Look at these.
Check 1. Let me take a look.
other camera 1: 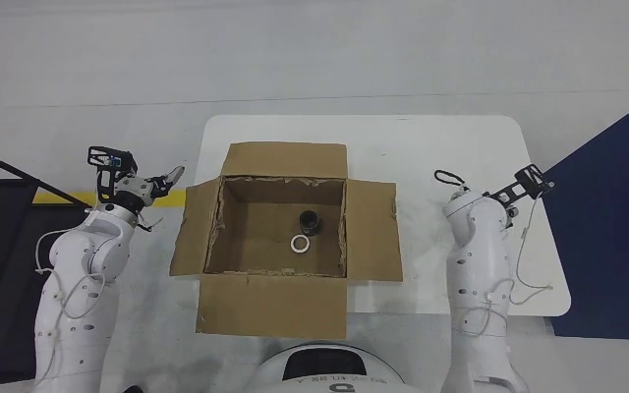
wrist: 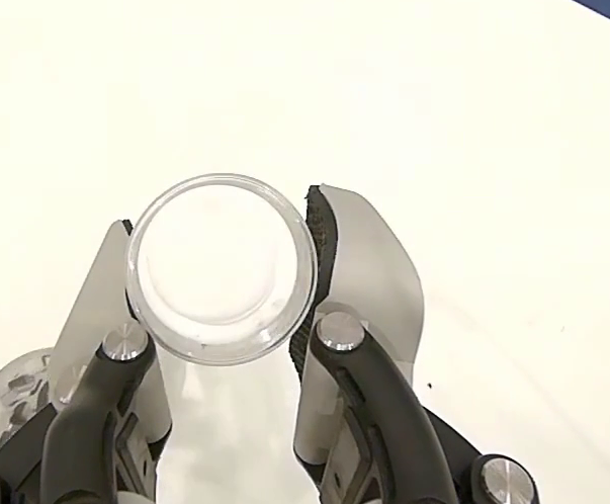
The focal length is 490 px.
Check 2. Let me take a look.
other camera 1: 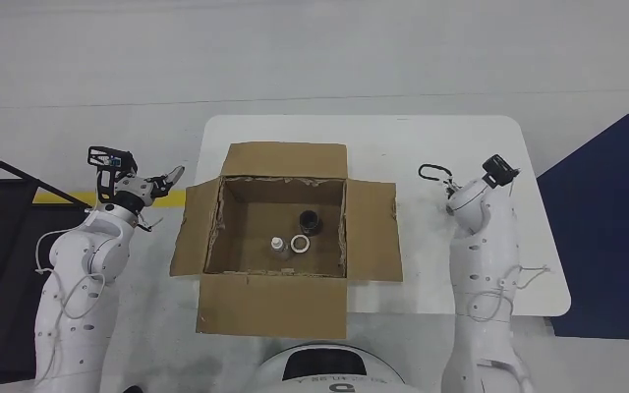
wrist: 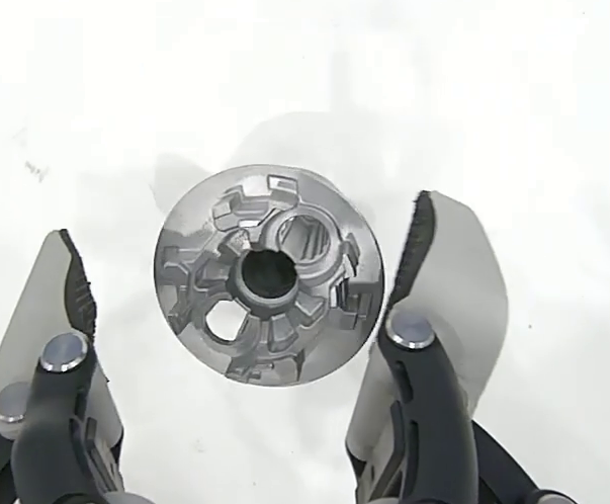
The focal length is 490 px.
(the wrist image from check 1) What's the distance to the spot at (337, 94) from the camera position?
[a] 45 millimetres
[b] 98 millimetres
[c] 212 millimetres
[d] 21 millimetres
c
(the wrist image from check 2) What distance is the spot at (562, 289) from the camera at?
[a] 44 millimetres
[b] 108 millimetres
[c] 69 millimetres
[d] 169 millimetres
d
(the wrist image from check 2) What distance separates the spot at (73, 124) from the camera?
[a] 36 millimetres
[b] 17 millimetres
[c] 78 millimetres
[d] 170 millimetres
d
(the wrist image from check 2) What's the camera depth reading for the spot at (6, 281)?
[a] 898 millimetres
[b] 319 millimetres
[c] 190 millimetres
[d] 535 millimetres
c
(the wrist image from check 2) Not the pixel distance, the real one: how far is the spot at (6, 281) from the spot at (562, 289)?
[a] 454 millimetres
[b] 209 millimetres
b
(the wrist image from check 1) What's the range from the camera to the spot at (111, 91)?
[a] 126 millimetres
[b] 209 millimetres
b
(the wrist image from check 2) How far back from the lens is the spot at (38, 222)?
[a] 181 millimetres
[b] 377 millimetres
a
